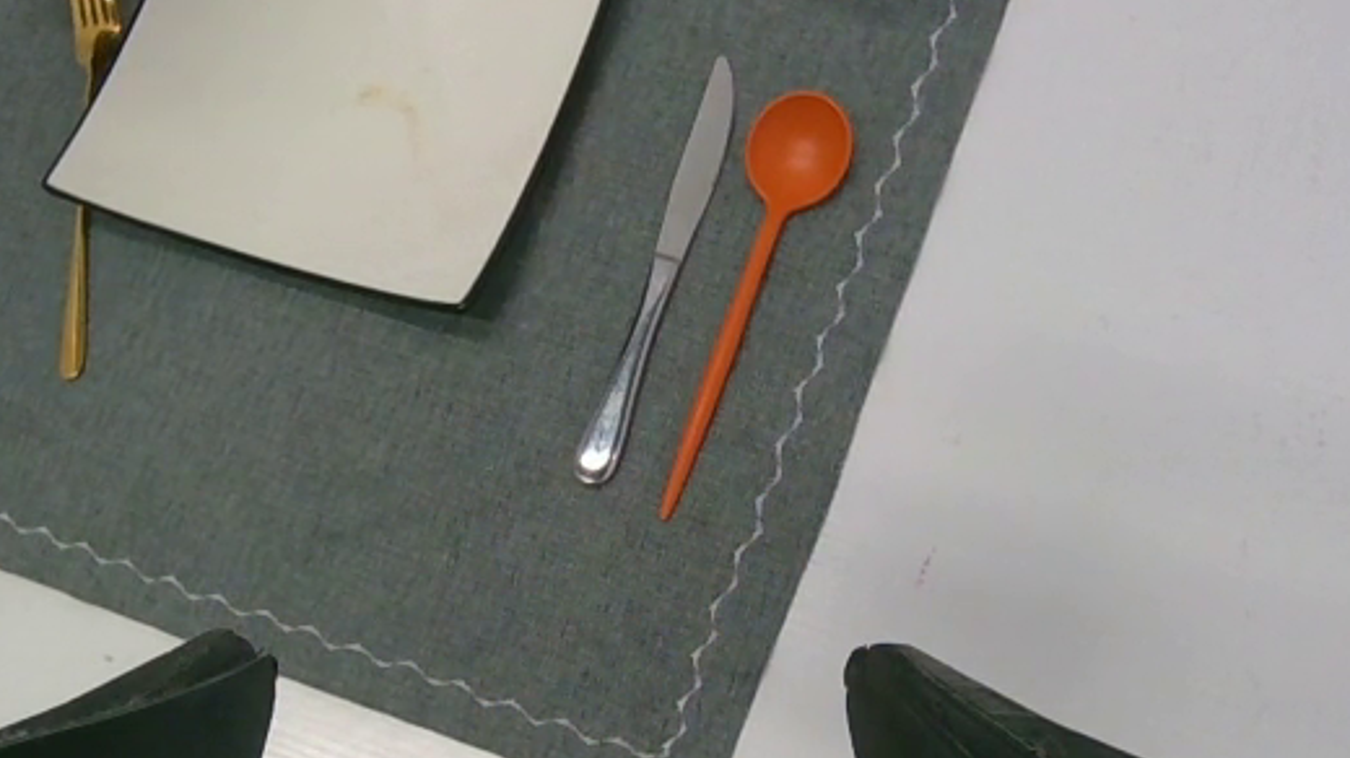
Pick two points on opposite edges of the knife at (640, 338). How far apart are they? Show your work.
Real span ~ 17.9 cm
Edges: (589, 484), (732, 77)
Apparent span = sqrt((732 - 589)**2 + (484 - 77)**2) = 431 px
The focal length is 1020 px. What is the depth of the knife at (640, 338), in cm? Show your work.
Depth = focal length * real span / apparent span = 1020 * 17.9 / 431 = 42.4 cm
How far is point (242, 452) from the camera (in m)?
0.43
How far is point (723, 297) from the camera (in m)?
0.40
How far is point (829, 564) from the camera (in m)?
0.38
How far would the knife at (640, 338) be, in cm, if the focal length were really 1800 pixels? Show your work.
Depth = focal length * real span / apparent span = 1800 * 17.9 / 431 = 74.8 cm
